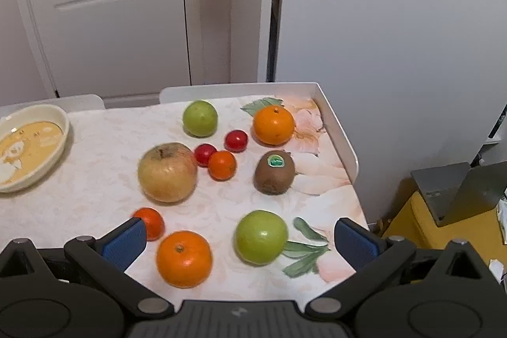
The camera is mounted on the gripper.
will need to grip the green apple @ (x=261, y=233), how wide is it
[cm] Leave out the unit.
5.1
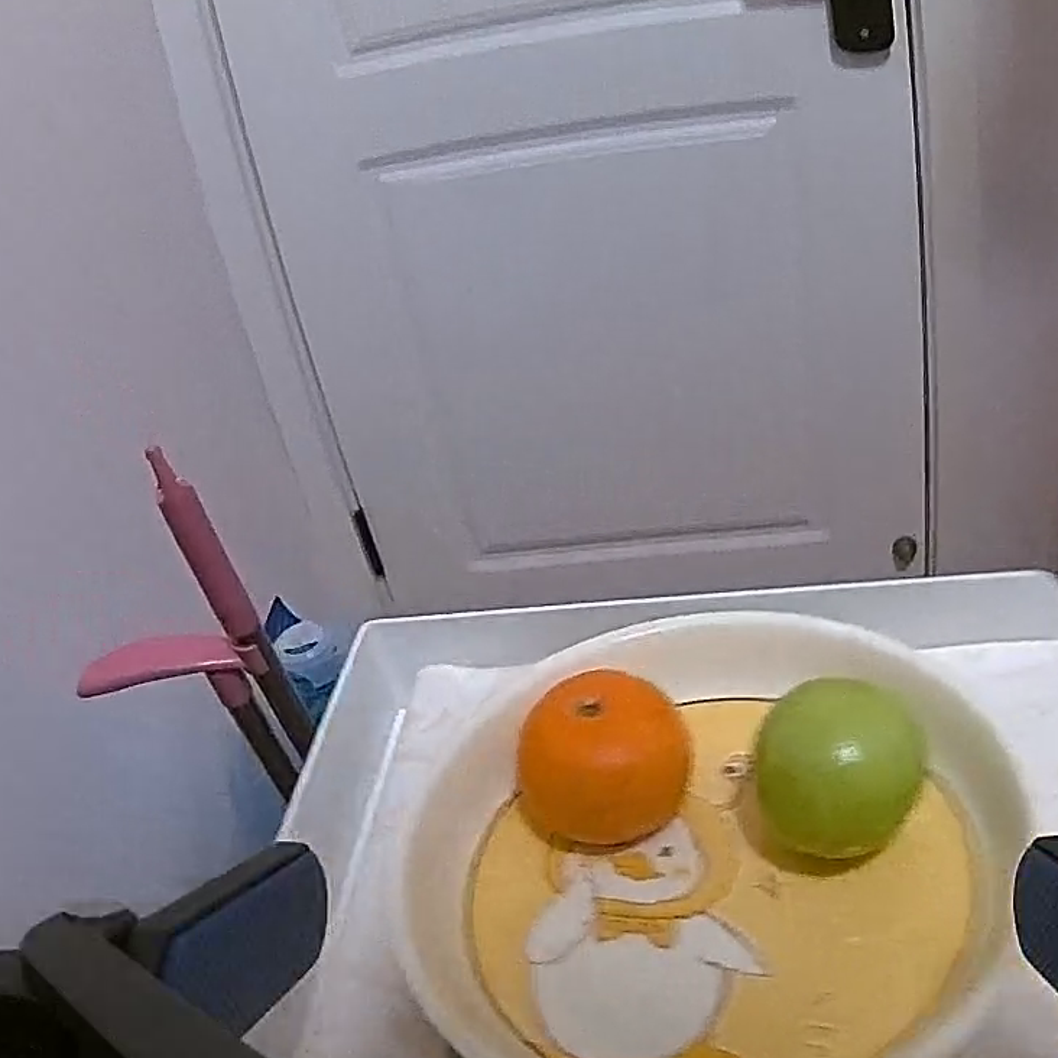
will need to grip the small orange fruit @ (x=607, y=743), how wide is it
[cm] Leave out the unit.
5.5
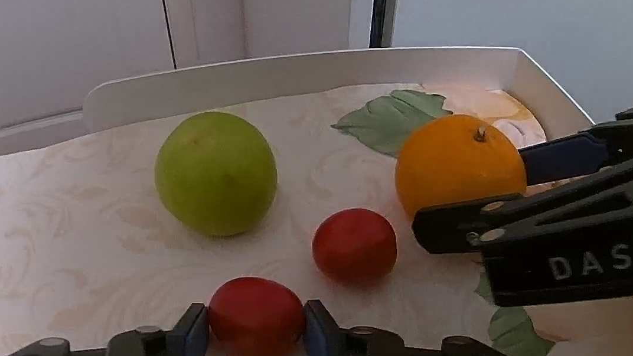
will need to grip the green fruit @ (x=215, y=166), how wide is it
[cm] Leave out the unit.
5.1
